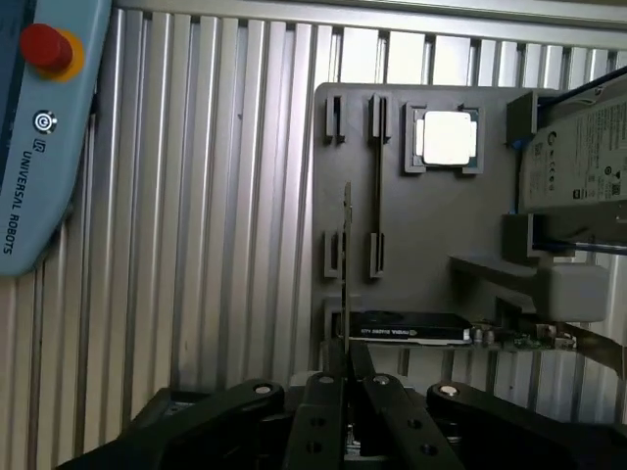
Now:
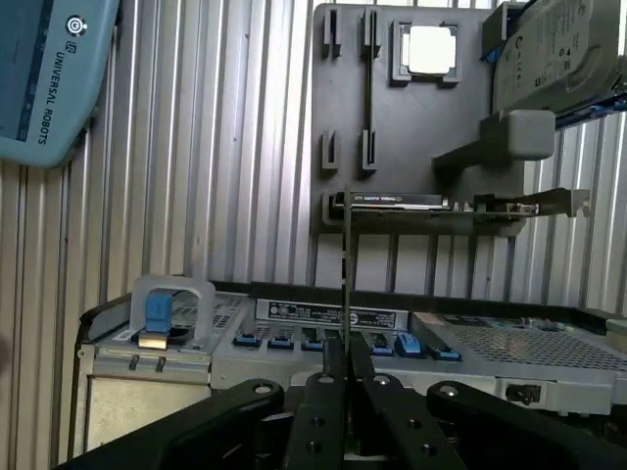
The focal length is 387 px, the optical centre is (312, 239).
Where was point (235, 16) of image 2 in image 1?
[227, 95]
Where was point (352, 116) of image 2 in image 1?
[358, 209]
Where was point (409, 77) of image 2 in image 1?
[423, 169]
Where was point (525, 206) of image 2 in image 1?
[560, 337]
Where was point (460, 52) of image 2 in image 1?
[482, 139]
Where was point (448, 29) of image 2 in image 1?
[468, 114]
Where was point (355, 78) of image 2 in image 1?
[361, 167]
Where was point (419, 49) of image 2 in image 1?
[435, 137]
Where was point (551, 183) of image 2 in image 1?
hidden
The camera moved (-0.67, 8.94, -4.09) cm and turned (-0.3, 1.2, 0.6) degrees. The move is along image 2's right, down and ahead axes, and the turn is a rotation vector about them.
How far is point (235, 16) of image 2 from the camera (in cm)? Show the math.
Match in image 1: (227, 95)
Lens distortion: small
Without the rotation = (227, 95) rotated by (0.3, -1.2, -0.6) degrees = (217, 93)
Shift in y = 93 - 16 = 77 px
Pixels from centre = 93 - 239 = -146 px
Depth = (focal length * move down - pixels from centre * move ahead) / shift = (387 * 8.94 - (-146) * (-4.09)) / 77 = (3459.78 - 597.14) / 77 = 2862.64 / 77 = 37.2 cm
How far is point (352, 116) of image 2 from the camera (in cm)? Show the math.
Match in image 1: (358, 209)
Lens distortion: small
Without the rotation = (358, 209) rotated by (0.3, -1.2, -0.6) degrees = (349, 207)
Shift in y = 207 - 116 = 91 px
Pixels from centre = 207 - 239 = -32 px
Depth = (focal length * move down - pixels from centre * move ahead) / shift = (387 * 8.94 - (-32) * (-4.09)) / 91 = (3459.78 - 130.88) / 91 = 3328.9 / 91 = 36.6 cm
